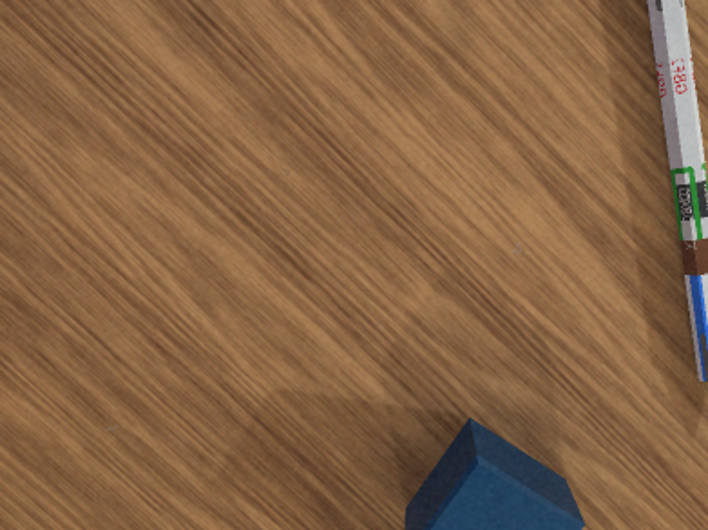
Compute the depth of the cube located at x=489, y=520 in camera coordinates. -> 18.9 centimetres
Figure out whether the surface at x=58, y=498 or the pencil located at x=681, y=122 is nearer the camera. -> the pencil located at x=681, y=122
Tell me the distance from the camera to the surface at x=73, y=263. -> 21.9 centimetres
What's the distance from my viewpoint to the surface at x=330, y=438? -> 22.0 centimetres
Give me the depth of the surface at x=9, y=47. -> 21.3 centimetres
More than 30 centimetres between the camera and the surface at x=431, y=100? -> no
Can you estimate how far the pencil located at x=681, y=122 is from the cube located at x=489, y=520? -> 10.0 centimetres
